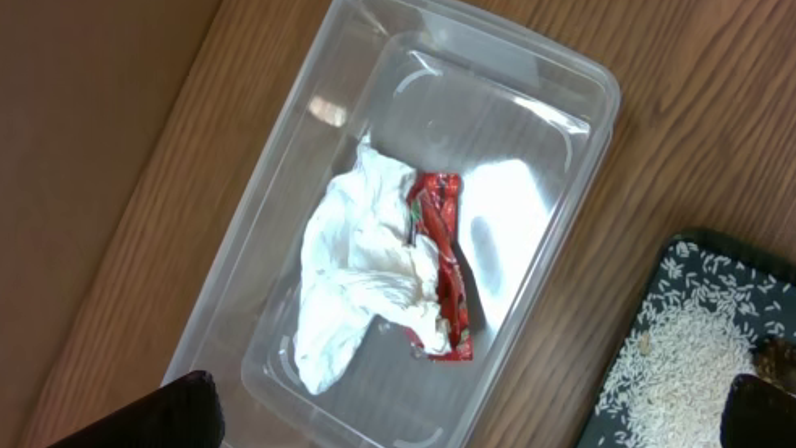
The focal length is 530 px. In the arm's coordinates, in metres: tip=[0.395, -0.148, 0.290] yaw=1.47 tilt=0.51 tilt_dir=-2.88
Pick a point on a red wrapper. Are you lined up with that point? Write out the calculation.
Red wrapper: at (432, 198)
Spot straight below the gripper: (549, 275)
Offset right in the picture ≈ -0.085 m
Offset up in the picture ≈ 0.057 m
Picture right, in the arm's axes = (cos(yaw), sin(yaw)) = (cos(1.47), sin(1.47)) = (0.101, 0.995)
Picture up, in the arm's axes = (-sin(yaw), cos(yaw)) = (-0.995, 0.101)
Move = offset right × picture right + offset up × picture up = -0.085 × (0.101, 0.995) + 0.057 × (-0.995, 0.101) = (-0.065, -0.079) m
Target = tip + move = (0.395, -0.148) + (-0.065, -0.079) = (0.330, -0.227) m
Length of the move = √((-0.065)² + (-0.079)²) = 0.102 m
Lined up (within 0.02 m)? 0.102 ≥ 0.02, so no
